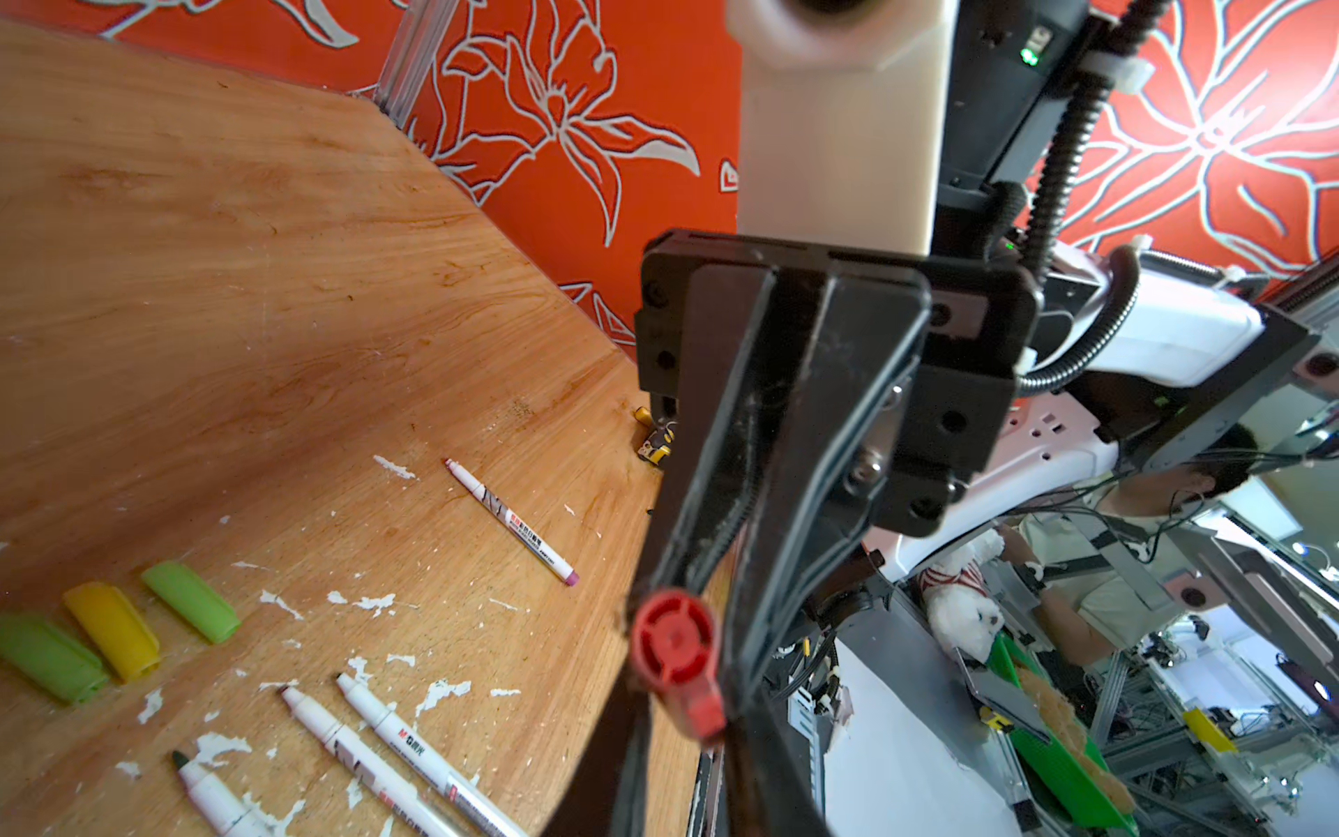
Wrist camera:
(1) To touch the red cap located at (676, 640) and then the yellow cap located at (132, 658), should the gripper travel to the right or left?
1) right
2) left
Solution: 2
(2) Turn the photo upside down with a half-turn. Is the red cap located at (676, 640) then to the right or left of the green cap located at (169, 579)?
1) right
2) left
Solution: 2
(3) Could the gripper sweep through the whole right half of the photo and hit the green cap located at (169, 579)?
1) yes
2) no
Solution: 2
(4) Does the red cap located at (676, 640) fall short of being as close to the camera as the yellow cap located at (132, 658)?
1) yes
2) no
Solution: 2
